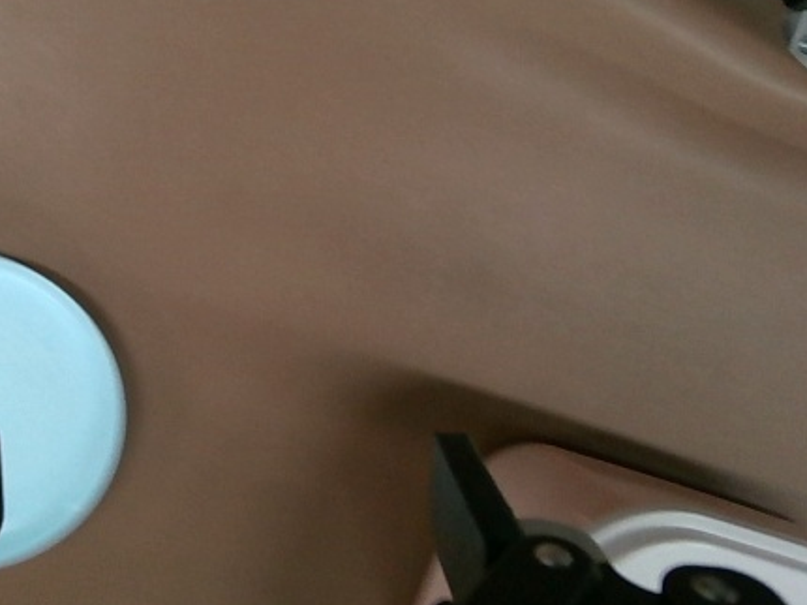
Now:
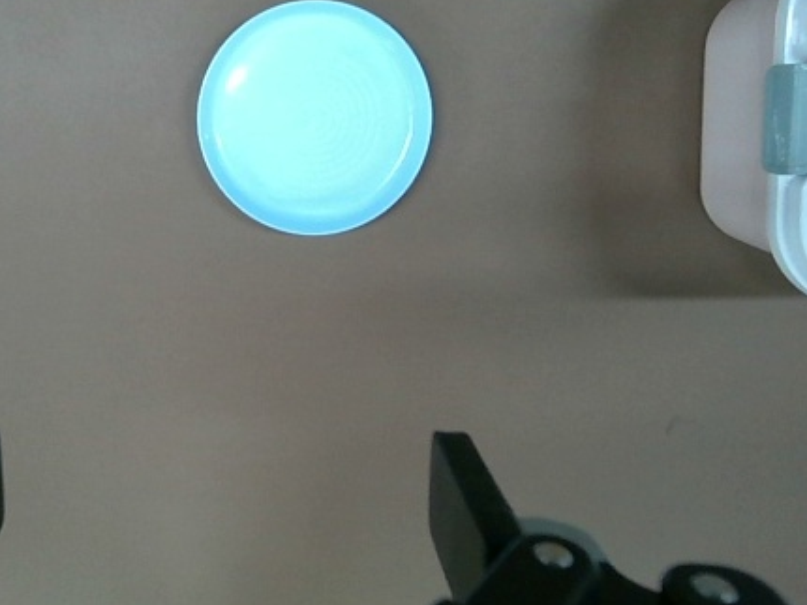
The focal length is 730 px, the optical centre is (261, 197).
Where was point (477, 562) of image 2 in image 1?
on the gripper
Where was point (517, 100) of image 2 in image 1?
[236, 468]
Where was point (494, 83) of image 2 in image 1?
[216, 439]
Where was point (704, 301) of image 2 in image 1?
out of view
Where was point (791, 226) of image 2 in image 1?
out of view
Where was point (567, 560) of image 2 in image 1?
on the gripper
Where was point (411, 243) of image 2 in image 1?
[42, 598]
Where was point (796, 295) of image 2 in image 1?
out of view
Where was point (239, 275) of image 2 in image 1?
out of view
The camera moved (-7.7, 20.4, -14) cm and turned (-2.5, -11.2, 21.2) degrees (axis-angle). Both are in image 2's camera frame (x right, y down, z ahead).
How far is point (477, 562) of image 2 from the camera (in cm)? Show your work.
Match in image 1: it moves with the camera, so can't triangulate
Estimated depth ≈ 11.9 cm
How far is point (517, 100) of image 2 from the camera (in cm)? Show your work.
Match in image 1: (236, 468)
Lens distortion: small
Corrected for the turn = (236, 468) rotated by (2.5, 11.2, -21.2) degrees = (472, 404)
Disparity in y = 404 - 100 = 304 px
Pixels from centre = 404 - 197 = 207 px
Depth = (focal length · move down - pixels from centre · move ahead) / disparity = (730 · 20.4 - 207 · (-14)) / 304 = (14892 - (-2898)) / 304 = 17790 / 304 = 58.5 cm
